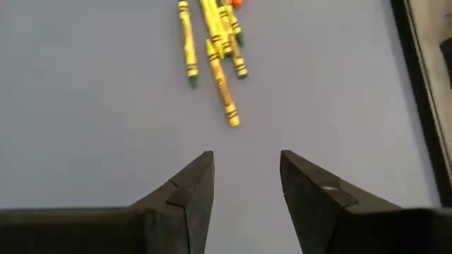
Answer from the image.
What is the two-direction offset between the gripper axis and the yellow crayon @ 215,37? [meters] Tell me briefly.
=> Move 0.020 m left and 0.059 m up.
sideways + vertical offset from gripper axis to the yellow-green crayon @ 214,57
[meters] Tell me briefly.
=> Go 0.021 m left and 0.040 m up.
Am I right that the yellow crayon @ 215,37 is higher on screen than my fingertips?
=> Yes.
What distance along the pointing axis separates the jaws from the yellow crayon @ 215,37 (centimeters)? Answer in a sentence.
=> Measured along the approach axis, the fingertips are short of the yellow crayon @ 215,37 by 15.5 cm.
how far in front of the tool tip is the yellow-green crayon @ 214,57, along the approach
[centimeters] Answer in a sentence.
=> In the gripper's forward direction, the gap from the tips to the yellow-green crayon @ 214,57 measures 14.4 cm.
